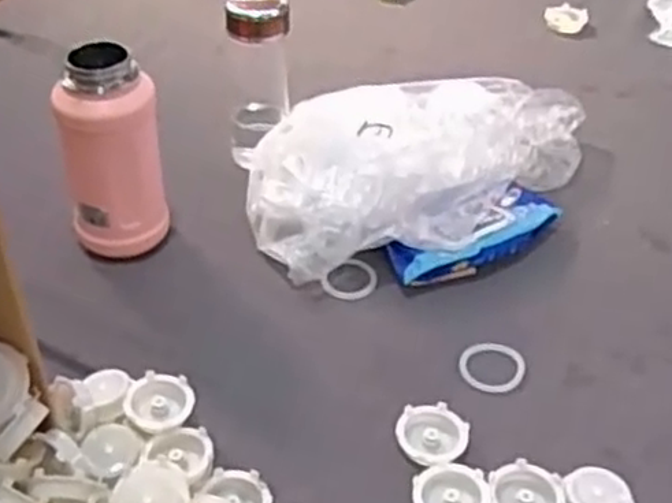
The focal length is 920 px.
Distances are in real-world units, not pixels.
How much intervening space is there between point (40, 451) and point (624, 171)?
2.440ft

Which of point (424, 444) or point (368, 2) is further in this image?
point (368, 2)

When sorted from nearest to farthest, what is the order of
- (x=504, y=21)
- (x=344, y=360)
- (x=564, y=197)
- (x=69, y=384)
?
(x=69, y=384) < (x=344, y=360) < (x=564, y=197) < (x=504, y=21)

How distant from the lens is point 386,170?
91.2 cm

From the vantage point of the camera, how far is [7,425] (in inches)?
24.55

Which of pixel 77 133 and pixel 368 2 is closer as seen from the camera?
pixel 77 133

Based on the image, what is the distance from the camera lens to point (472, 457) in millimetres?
766

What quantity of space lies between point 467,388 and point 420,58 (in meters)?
0.647

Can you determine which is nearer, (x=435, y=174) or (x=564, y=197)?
(x=435, y=174)

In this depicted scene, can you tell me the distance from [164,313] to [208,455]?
0.202 m

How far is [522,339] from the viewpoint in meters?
0.885

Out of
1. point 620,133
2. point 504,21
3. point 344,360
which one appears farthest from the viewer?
point 504,21

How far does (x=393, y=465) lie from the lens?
758 millimetres

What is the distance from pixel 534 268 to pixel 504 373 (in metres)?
0.162

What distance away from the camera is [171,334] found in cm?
86.7

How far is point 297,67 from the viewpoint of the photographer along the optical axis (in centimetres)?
130.6

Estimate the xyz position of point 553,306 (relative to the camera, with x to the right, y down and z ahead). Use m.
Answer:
(0.214, 0.055, 0.922)

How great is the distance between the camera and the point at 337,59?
132.7cm

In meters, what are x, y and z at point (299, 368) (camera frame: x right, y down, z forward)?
(-0.034, 0.107, 0.838)

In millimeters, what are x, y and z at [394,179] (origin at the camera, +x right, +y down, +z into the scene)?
(57, -70, 906)

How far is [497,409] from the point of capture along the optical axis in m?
0.808

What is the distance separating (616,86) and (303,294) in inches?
23.92

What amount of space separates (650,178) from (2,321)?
0.765m
